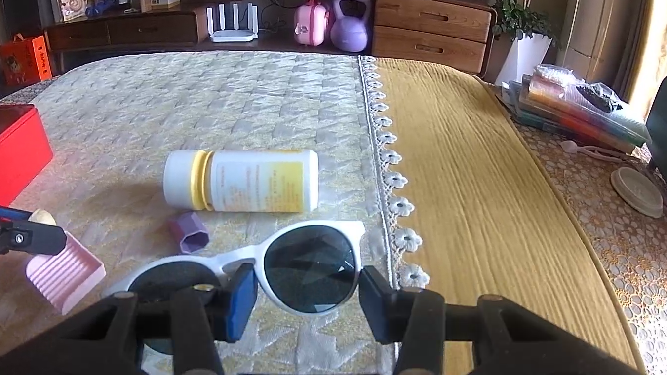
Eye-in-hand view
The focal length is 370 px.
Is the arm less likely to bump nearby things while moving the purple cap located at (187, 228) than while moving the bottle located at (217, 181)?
yes
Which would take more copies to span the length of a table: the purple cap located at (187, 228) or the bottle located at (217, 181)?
the purple cap
